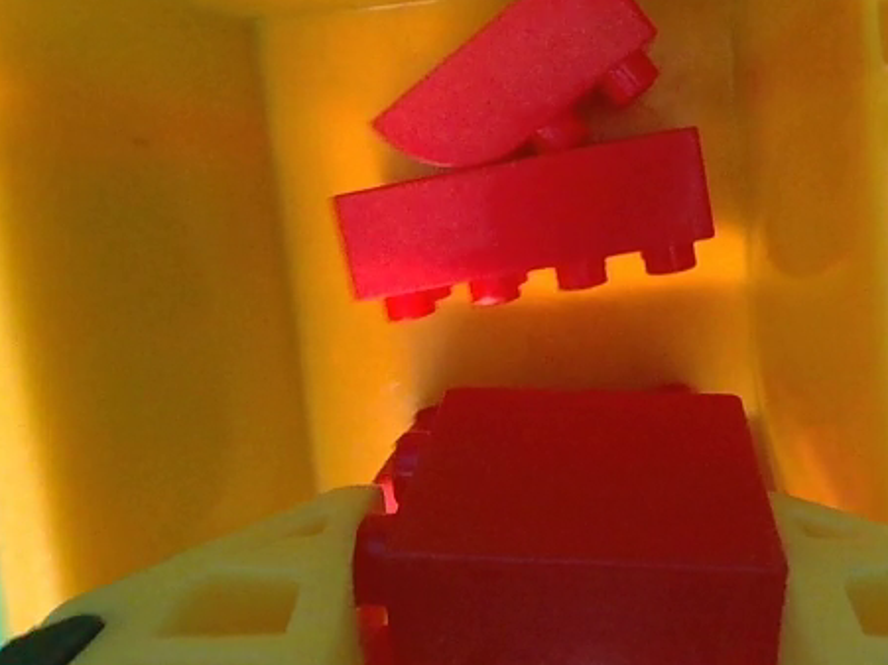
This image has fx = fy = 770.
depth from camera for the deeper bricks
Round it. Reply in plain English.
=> By my estimate, the deeper bricks are 5 in from the camera.
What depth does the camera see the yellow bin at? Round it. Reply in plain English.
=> The yellow bin sits 4 in from the camera.
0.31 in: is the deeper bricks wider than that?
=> Yes
